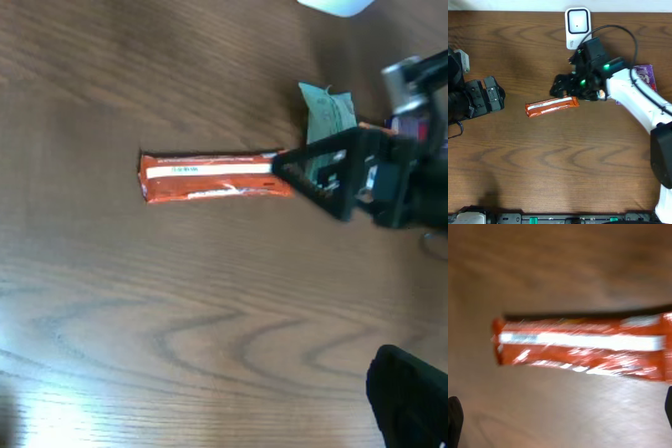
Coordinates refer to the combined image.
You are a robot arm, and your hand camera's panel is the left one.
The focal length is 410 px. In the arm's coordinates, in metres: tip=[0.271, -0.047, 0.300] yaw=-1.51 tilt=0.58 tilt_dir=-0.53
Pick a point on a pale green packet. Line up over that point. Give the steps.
Pale green packet: pixel (326, 111)
Spot straight below the gripper: (61, 263)
Gap right in the image ~ 0.279 m
Gap up in the image ~ 0.168 m
Image right, in the arm's axes = (cos(yaw), sin(yaw)) = (cos(-1.51), sin(-1.51)) = (0.061, -0.998)
Image up, in the arm's axes = (-sin(yaw), cos(yaw)) = (0.998, 0.061)
Move = gap right * image right + gap up * image up = 0.279 * (0.061, -0.998) + 0.168 * (0.998, 0.061) = (0.185, -0.268) m
Target = tip + move = (0.271, -0.047) + (0.185, -0.268) = (0.456, -0.315) m
Distance to move = sqrt(0.185**2 + (-0.268)**2) = 0.326 m
Already lined up (within 0.02 m)? 0.326 >= 0.02, so no
